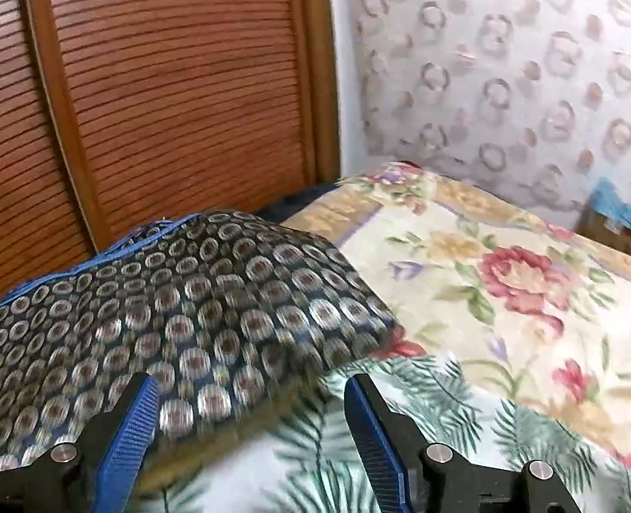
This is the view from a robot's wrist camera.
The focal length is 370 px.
Camera-to-pixel 537,278 range?
a) 0.37 meters b) 0.18 meters c) 0.78 meters
c
Next, the distance between pixel 416,110 and pixel 205,204.
a) 2.36 meters b) 1.24 meters
b
Which is at a greater distance from the camera, pixel 484,171 or pixel 362,177?
a) pixel 362,177 b) pixel 484,171
b
